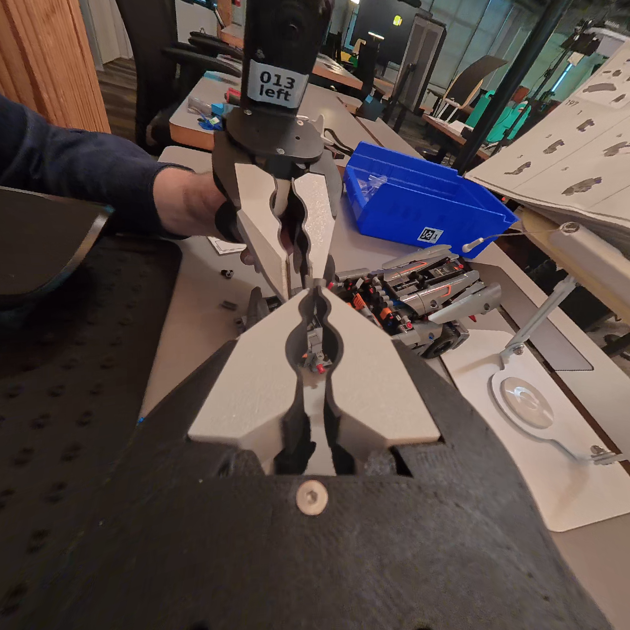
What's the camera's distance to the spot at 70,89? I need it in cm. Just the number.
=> 43.2
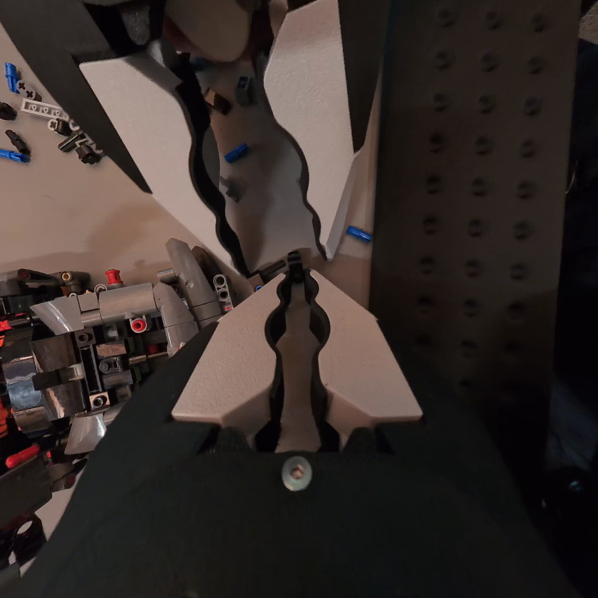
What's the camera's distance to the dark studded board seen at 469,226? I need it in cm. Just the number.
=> 13.6
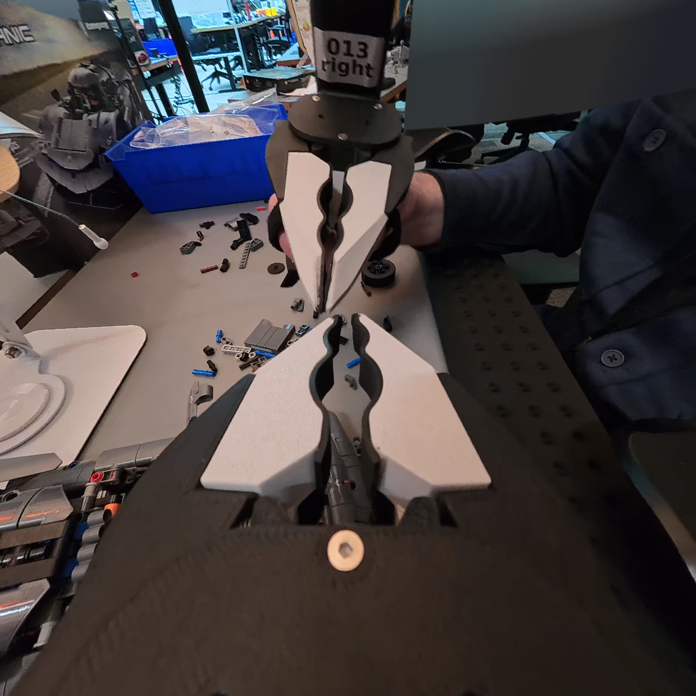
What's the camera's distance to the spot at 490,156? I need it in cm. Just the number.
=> 231.3
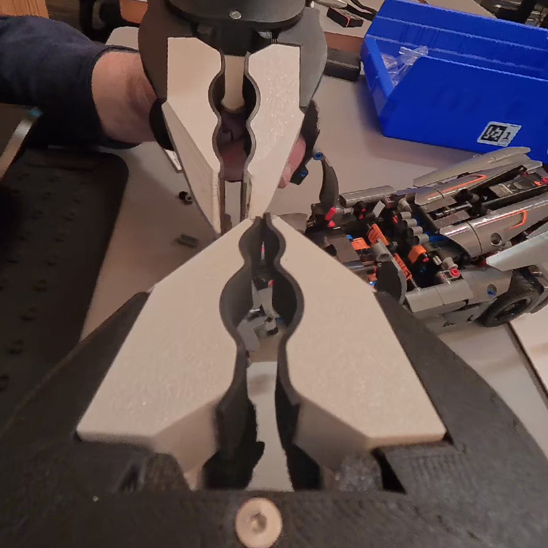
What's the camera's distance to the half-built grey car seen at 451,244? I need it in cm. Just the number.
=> 28.8
